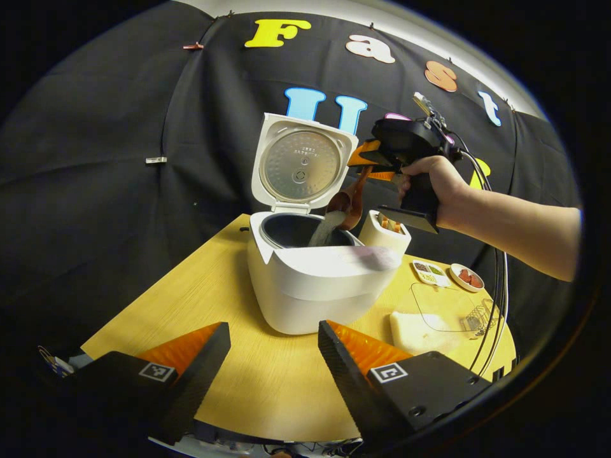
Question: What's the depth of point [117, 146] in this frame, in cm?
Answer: 42.8 cm

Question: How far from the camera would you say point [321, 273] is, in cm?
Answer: 25.1 cm

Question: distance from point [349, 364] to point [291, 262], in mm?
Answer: 177 mm

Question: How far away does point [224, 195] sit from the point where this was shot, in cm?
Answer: 81.6 cm

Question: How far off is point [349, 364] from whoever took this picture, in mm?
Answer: 84 mm

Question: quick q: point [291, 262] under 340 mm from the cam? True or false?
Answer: True

